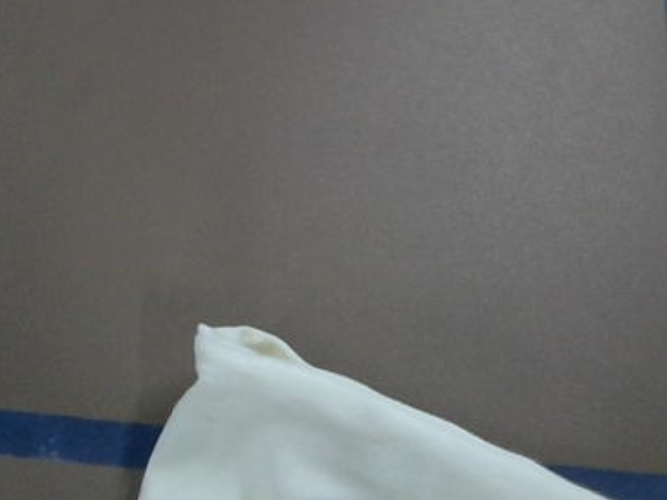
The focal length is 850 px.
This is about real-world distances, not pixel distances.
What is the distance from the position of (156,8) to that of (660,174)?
0.486 feet

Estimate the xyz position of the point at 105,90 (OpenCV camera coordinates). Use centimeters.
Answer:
(-6.0, -4.2, 21.9)

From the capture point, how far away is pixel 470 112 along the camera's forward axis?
0.782 ft

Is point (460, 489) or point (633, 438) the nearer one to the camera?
point (460, 489)

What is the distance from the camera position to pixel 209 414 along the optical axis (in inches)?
7.41

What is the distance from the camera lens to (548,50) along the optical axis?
9.82 inches

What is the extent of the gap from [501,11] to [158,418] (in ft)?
0.493

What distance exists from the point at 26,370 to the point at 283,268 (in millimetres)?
66

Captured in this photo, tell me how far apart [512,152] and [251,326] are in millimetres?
87

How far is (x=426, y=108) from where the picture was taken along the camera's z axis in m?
0.236

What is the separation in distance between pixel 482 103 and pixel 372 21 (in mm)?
39

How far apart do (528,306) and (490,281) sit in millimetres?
12

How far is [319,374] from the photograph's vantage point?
0.193 meters

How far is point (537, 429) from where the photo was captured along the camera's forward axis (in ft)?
0.709

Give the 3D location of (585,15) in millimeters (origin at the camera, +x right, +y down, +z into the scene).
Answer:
(75, -70, 255)

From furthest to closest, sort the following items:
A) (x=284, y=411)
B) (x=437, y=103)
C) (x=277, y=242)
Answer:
1. (x=437, y=103)
2. (x=277, y=242)
3. (x=284, y=411)

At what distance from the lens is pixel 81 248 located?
0.206 metres

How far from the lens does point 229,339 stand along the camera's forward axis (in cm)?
19.3

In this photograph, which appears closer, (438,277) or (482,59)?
(438,277)

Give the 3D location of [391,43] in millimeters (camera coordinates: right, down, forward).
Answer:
(16, -59, 240)

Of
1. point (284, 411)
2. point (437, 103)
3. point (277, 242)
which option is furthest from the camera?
point (437, 103)

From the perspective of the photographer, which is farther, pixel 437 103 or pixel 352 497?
pixel 437 103

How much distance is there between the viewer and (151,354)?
0.664ft
